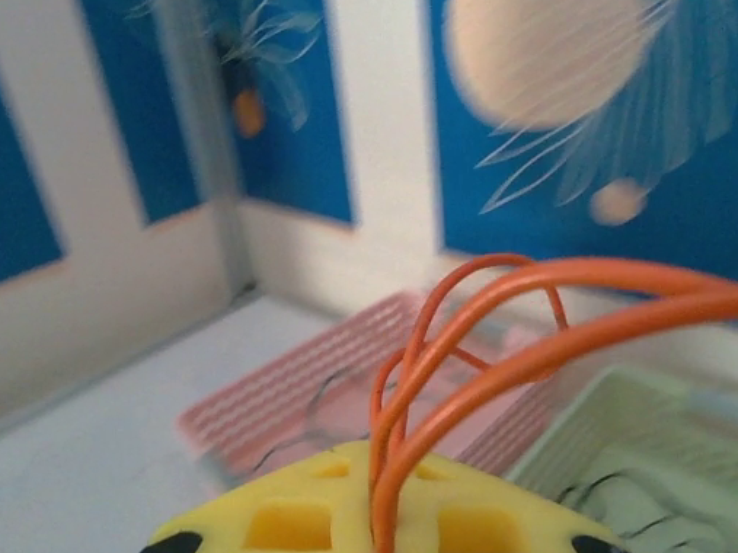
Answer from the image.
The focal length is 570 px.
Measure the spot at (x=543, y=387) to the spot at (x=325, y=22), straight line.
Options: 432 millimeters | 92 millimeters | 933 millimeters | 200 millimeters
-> 432 millimeters
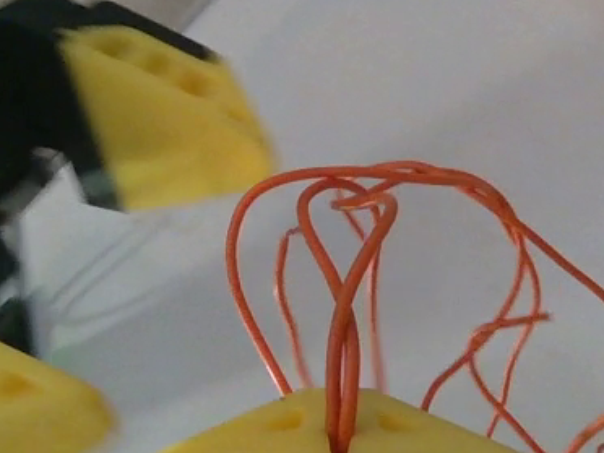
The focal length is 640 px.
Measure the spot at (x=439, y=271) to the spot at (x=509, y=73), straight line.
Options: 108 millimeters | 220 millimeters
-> 108 millimeters
